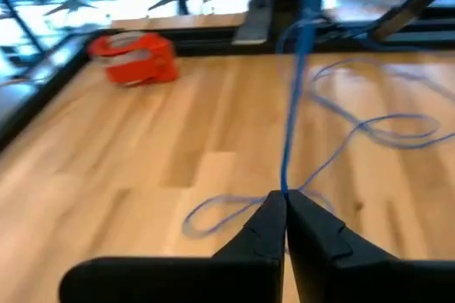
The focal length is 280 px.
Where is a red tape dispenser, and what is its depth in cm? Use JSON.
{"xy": [135, 55], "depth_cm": 40.6}
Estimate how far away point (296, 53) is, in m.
0.459
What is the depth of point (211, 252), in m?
0.248
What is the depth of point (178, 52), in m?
0.488
